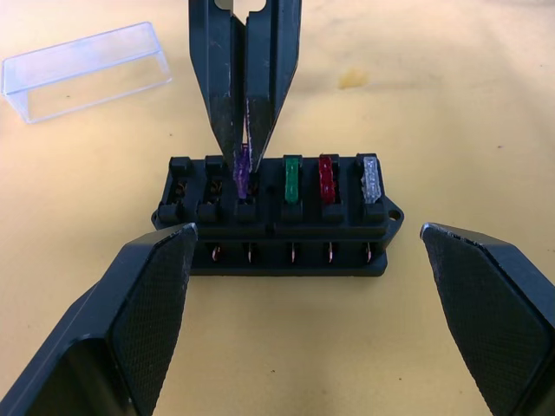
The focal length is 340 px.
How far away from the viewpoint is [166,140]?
184mm

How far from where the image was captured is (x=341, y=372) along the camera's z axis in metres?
0.119

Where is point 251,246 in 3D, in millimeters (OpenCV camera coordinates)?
(-10, 16, 135)

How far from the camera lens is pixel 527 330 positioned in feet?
0.199

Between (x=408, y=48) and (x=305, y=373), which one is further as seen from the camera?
(x=408, y=48)

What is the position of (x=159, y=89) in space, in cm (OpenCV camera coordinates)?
(-7.2, -7.1, 20.7)

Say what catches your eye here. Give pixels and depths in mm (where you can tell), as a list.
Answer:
- purple fuse [242,169]: 126 mm
- clear cover [86,69]

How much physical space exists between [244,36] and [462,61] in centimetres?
15.6

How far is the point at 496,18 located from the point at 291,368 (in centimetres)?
25.2

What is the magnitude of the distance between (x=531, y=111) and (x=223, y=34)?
168 mm

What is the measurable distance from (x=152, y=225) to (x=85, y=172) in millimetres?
53

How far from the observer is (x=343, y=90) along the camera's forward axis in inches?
7.81

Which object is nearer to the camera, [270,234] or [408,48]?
[270,234]

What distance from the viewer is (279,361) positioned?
122 mm

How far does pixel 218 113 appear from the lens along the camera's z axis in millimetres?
115

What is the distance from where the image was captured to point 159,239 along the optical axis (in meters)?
0.080

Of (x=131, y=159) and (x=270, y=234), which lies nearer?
(x=270, y=234)

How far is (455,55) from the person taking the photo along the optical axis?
8.19 inches
